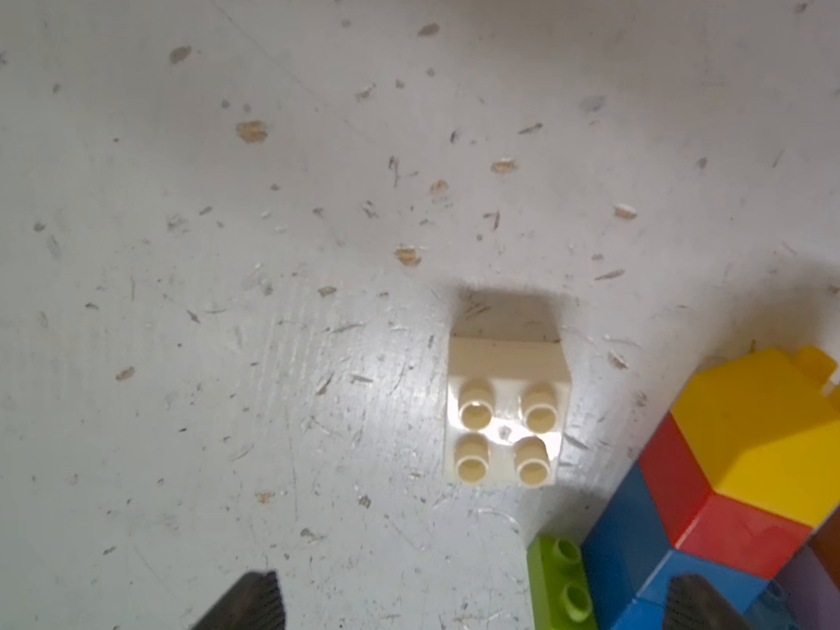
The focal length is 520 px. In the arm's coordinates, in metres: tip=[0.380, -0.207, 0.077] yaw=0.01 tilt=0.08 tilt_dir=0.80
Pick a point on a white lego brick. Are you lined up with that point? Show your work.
White lego brick: pixel (509, 379)
Where the gripper would land: (463, 448)
Gap right in the picture ≈ 0.012 m
Gap up in the picture ≈ 0.018 m
Picture right, in the arm's axes = (cos(yaw), sin(yaw)) = (cos(0.01), sin(0.01)) = (1.000, 0.010)
Picture up, in the arm's axes = (-sin(yaw), cos(yaw)) = (-0.010, 1.000)
Move = gap right × picture right + gap up × picture up = 0.012 × (1.000, 0.010) + 0.018 × (-0.010, 1.000) = (0.012, 0.018) m
Goal = tip + move = (0.380, -0.207) + (0.012, 0.018) = (0.392, -0.189) m
Distance to move = √(0.012² + 0.018²) = 0.022 m
Lined up (within 0.02 m)? 0.022 ≥ 0.02, so no
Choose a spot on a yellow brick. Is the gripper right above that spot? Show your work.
Yellow brick: pixel (785, 445)
Where the gripper would land: (463, 448)
Gap right in the picture ≈ 0.075 m
Gap up in the picture ≈ 0.007 m
Picture right, in the arm's axes = (cos(yaw), sin(yaw)) = (cos(0.01), sin(0.01)) = (1.000, 0.010)
Picture up, in the arm's axes = (-sin(yaw), cos(yaw)) = (-0.010, 1.000)
Move = gap right × picture right + gap up × picture up = 0.075 × (1.000, 0.010) + 0.007 × (-0.010, 1.000) = (0.075, 0.008) m
Goal = tip + move = (0.380, -0.207) + (0.075, 0.008) = (0.455, -0.199) m
Distance to move = √(0.075² + 0.008²) = 0.075 m
Lined up (within 0.02 m)? 0.075 ≥ 0.02, so no
